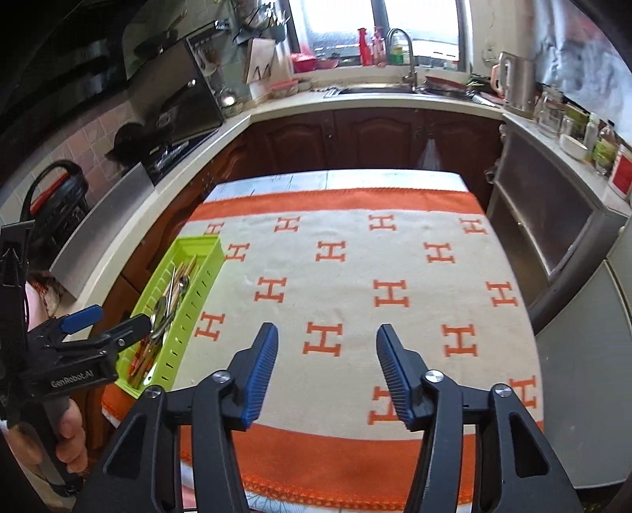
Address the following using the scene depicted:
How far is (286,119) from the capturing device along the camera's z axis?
2.802 feet

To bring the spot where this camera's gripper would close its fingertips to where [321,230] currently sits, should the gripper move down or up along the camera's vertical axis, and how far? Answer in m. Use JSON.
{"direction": "up", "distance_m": 0.108}

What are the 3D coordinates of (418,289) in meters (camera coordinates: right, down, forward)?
(0.127, 0.026, 0.321)

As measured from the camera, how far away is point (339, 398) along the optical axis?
0.244m

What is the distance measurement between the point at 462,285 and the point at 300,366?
0.249 metres

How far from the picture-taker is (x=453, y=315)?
0.286 m

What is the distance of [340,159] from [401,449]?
1029 millimetres

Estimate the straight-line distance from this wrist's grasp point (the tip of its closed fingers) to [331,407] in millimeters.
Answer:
159

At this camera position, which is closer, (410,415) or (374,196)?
(410,415)

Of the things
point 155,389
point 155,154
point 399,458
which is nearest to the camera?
point 155,389

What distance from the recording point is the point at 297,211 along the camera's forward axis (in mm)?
472

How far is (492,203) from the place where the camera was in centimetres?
93.1

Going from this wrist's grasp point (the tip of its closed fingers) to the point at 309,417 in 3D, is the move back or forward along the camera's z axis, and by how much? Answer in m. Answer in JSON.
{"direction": "forward", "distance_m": 0.105}

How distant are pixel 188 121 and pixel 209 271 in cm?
86.4

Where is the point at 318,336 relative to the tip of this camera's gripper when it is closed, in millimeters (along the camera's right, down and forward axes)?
(-11, 46, 170)

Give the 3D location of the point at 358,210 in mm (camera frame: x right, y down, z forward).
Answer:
(60, -114, 448)

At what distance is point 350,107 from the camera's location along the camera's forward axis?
0.787 meters

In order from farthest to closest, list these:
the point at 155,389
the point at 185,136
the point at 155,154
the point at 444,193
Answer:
the point at 185,136 > the point at 155,154 > the point at 444,193 > the point at 155,389

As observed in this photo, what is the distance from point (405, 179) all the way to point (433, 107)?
531 mm

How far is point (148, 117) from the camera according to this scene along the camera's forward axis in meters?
0.484

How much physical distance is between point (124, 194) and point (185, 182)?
184 millimetres

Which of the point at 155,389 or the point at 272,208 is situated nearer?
the point at 155,389

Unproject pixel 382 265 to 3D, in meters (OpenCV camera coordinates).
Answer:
(0.084, -0.008, 0.357)

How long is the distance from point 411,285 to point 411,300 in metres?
0.025

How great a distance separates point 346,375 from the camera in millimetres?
262

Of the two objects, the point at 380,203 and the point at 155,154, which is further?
the point at 155,154

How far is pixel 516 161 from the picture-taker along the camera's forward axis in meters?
0.651
